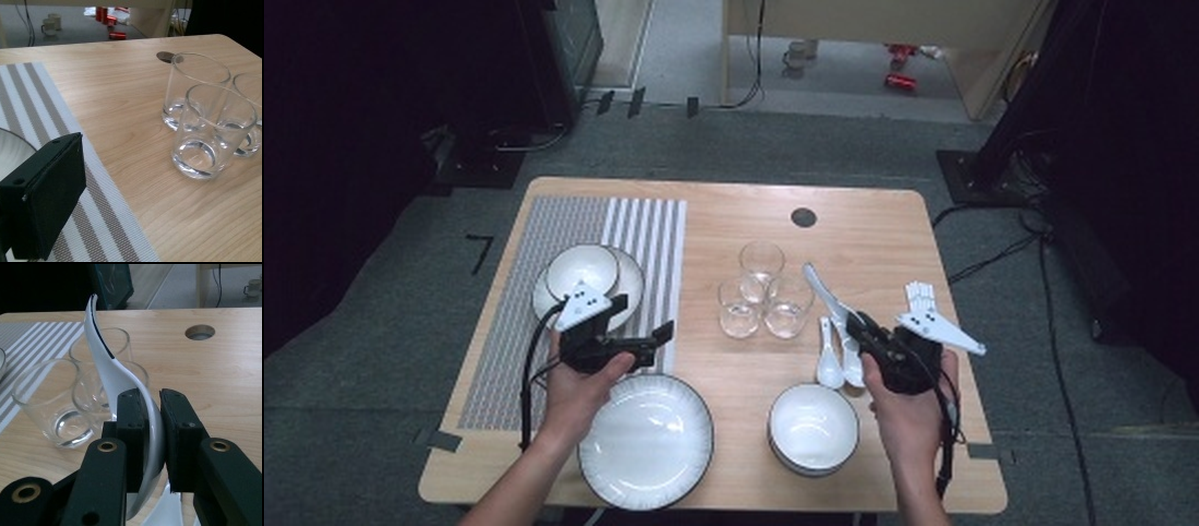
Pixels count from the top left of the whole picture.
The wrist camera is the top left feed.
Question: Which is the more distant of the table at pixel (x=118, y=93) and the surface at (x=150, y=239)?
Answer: The table at pixel (x=118, y=93) is more distant.

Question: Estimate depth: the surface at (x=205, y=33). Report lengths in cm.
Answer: Estimated at 147.5 cm.

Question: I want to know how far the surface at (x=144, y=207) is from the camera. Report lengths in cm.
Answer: It's about 23.0 cm away.

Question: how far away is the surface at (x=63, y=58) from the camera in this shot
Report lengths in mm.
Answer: Maybe 411 mm.

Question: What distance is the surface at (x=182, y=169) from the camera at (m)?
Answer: Maybe 0.261 m.

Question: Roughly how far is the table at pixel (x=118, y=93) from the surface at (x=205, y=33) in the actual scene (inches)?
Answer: Looks like 53.2 in.

